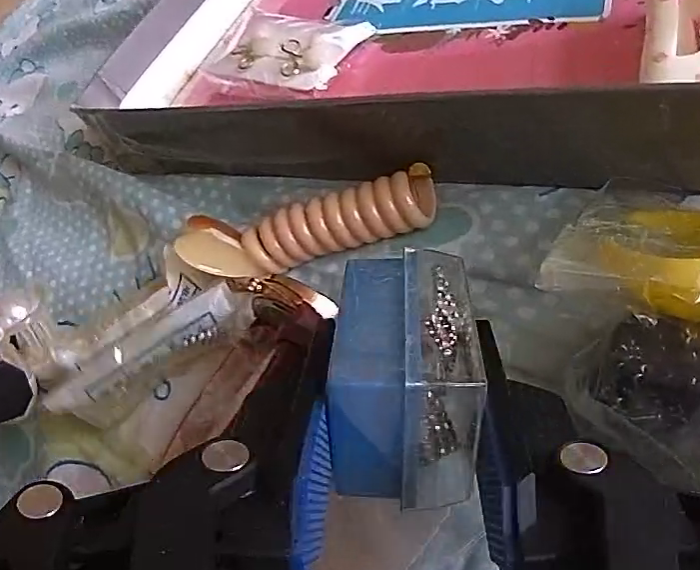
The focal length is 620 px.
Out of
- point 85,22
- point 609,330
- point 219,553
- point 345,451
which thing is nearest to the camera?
point 219,553

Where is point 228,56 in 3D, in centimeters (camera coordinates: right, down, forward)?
(-5.5, -9.8, 25.1)

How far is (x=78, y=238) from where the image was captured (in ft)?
0.845

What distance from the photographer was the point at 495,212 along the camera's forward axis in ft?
0.539

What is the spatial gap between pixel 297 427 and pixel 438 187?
0.108 metres

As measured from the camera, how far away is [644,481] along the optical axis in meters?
0.071

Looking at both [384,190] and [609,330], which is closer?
[609,330]

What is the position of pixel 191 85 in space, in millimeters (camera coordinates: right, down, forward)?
(-79, -95, 281)

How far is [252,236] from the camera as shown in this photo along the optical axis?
18.8cm

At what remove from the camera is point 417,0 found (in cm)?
23.2

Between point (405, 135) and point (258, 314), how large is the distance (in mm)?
68

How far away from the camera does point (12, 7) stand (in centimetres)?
67.4

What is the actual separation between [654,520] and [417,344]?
0.159 ft

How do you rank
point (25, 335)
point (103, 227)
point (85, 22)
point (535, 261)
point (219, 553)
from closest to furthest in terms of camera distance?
point (219, 553)
point (535, 261)
point (25, 335)
point (103, 227)
point (85, 22)

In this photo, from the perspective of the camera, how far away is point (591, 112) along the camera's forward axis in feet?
0.417

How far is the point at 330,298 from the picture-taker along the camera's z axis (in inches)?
6.40

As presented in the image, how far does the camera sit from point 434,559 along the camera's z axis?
0.130 metres

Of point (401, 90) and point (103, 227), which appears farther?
point (103, 227)

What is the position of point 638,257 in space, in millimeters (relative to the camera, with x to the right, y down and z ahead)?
(57, -4, 112)

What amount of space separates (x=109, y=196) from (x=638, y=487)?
9.06 inches

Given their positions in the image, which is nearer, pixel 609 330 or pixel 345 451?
pixel 345 451

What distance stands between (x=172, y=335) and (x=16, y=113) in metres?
0.333

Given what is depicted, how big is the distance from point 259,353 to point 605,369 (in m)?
0.099
